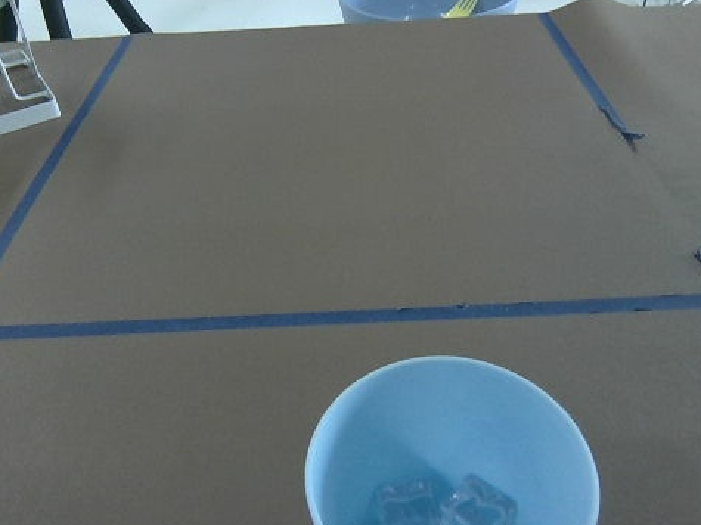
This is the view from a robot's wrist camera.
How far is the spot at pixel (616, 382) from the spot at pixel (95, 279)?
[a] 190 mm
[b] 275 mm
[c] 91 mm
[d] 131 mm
[b] 275 mm
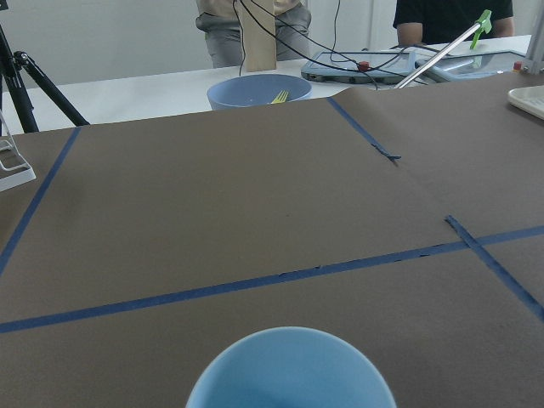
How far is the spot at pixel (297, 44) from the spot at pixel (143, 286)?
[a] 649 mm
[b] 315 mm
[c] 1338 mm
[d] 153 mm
[c] 1338 mm
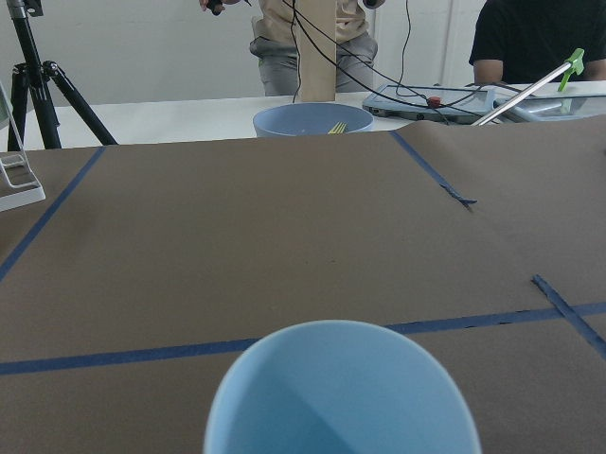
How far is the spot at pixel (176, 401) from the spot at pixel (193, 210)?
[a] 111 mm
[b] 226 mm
[b] 226 mm
